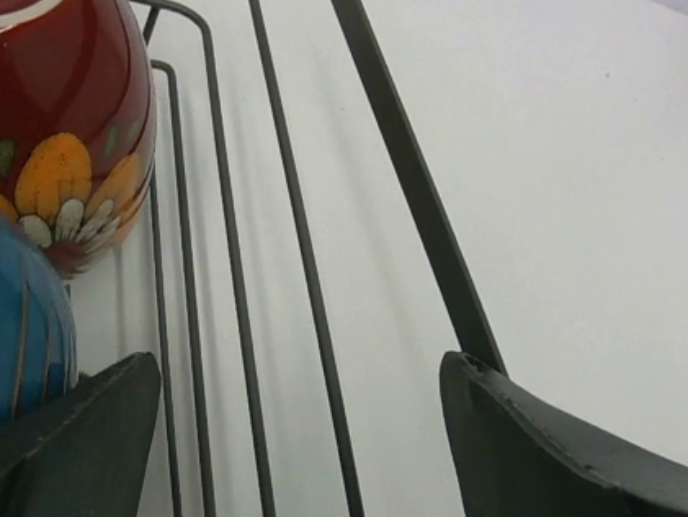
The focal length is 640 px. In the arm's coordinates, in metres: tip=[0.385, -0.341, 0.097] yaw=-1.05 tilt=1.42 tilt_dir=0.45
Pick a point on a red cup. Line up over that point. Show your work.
Red cup: at (36, 118)
Going straight down, the gripper lands at: (197, 459)
Error right in the image ≈ -0.066 m
Error up in the image ≈ 0.032 m
Image right, in the arm's axes = (cos(yaw), sin(yaw)) = (cos(-1.05), sin(-1.05)) = (0.498, -0.867)
Image up, in the arm's axes = (-sin(yaw), cos(yaw)) = (0.867, 0.498)
Move = error right × image right + error up × image up = -0.066 × (0.498, -0.867) + 0.032 × (0.867, 0.498) = (-0.005, 0.073) m
New position = tip + move = (0.385, -0.341) + (-0.005, 0.073) = (0.380, -0.268) m
Length of the move = √((-0.005)² + 0.073²) = 0.073 m
Lined up before moving (within 0.02 m)? 0.073 ≥ 0.02, so no
